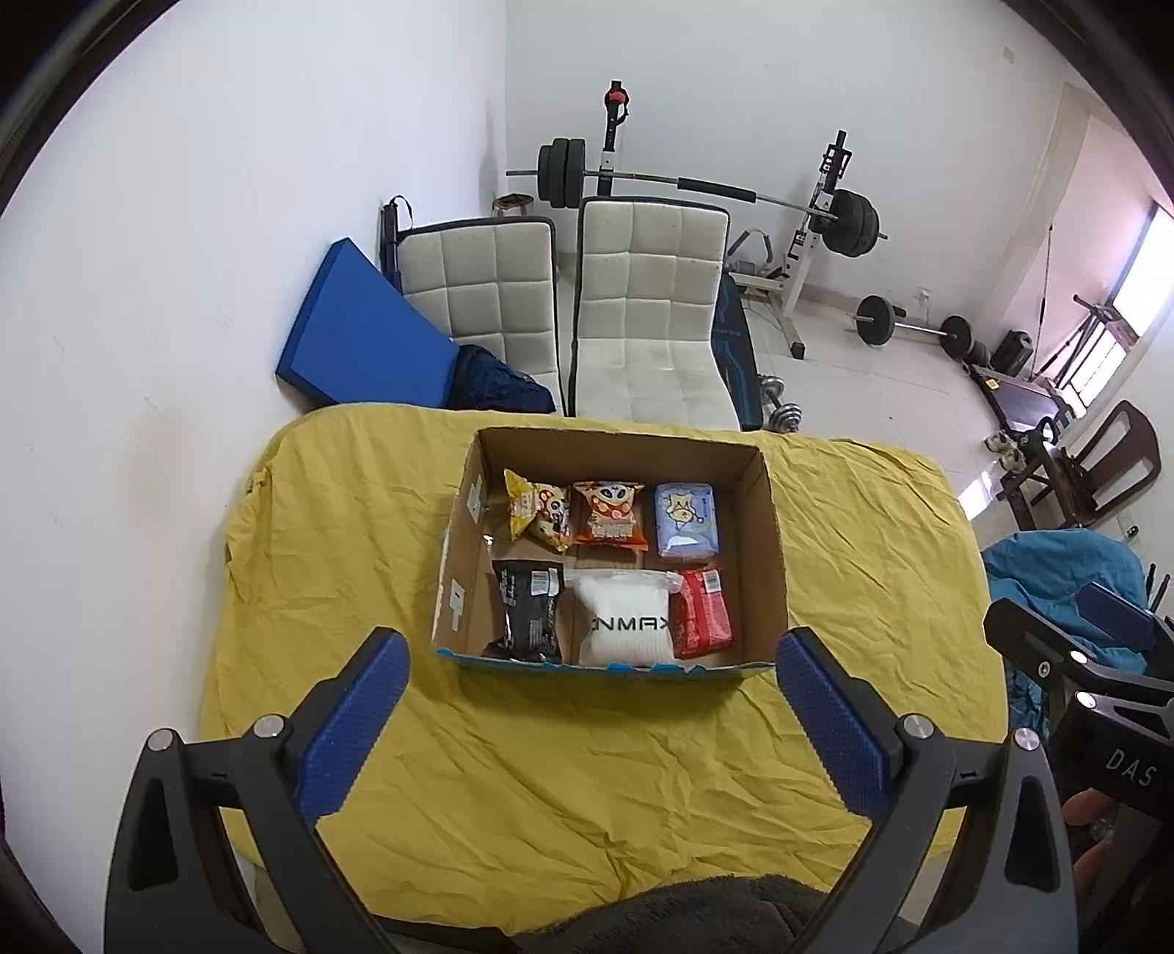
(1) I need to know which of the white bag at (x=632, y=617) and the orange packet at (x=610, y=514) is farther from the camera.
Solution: The orange packet
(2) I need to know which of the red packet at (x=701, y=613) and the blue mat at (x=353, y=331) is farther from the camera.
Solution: The blue mat
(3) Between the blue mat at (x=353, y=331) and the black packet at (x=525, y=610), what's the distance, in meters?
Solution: 0.585 m
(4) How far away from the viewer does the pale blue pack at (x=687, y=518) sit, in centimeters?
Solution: 52.4 cm
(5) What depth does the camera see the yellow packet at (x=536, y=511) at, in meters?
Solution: 0.505 m
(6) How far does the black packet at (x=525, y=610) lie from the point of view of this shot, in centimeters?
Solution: 47.0 cm
